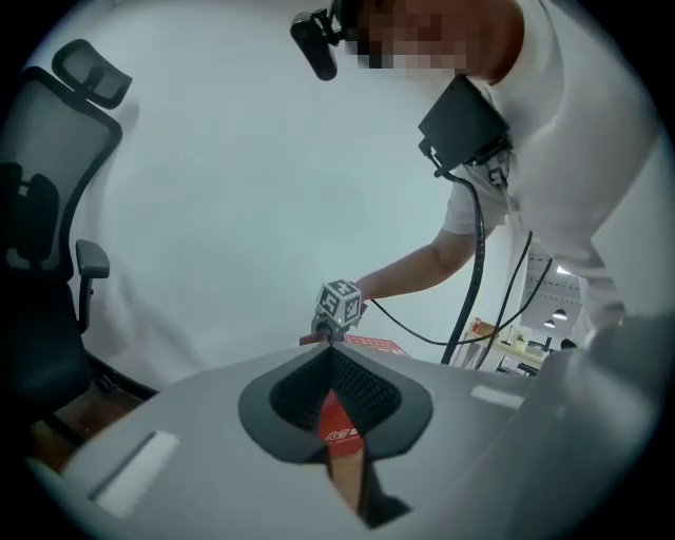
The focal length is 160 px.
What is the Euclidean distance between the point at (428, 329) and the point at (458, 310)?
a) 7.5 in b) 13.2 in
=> b)
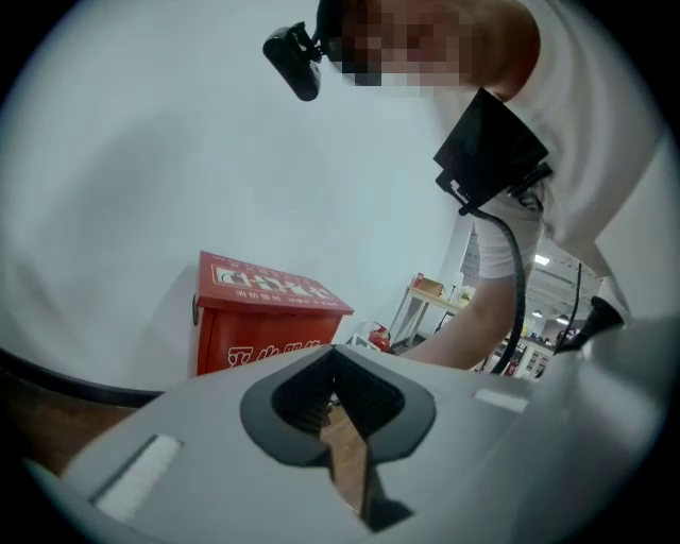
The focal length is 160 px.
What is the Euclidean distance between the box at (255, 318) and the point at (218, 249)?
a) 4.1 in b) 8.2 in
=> b)
